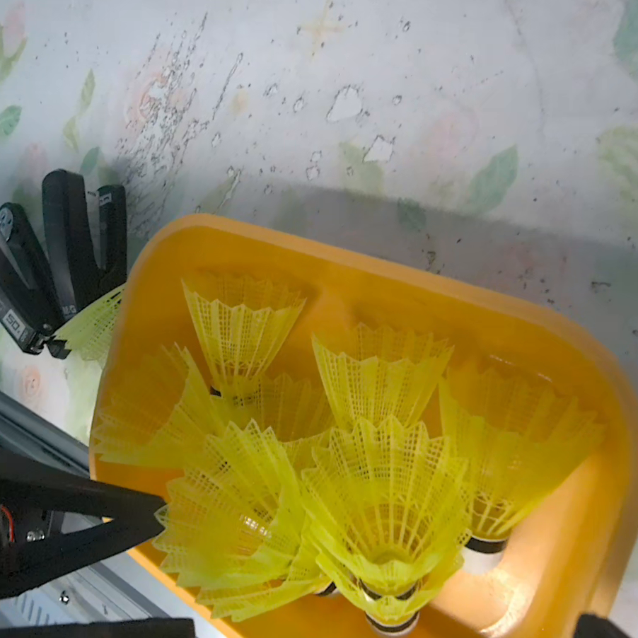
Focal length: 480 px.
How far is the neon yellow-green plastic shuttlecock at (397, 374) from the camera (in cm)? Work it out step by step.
True size ≈ 5.1 cm
Edges: (322, 378), (442, 372)
Apparent size = √((442 - 322)² + (378 - 372)²) = 120 px
Depth = focal length · true size / apparent size = 480 · 5.1 / 120 = 20.4 cm
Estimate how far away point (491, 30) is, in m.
0.232
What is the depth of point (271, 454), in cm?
19.6
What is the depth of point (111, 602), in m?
0.346
